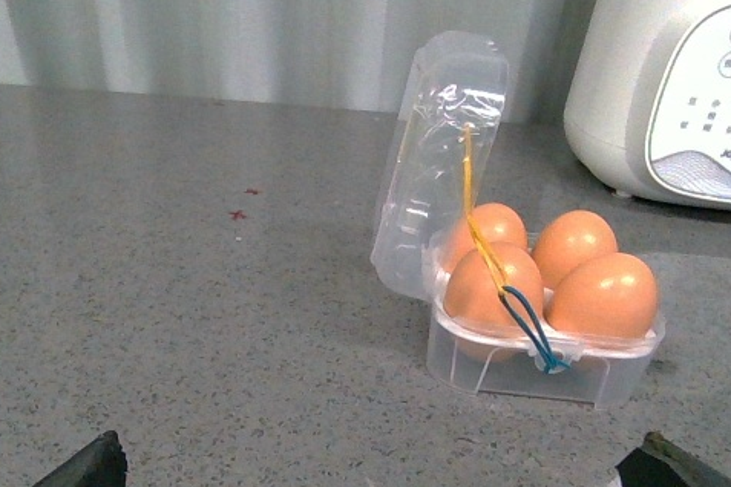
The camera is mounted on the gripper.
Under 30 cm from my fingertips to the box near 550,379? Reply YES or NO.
YES
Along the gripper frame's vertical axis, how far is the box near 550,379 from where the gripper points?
down by 8.2 cm
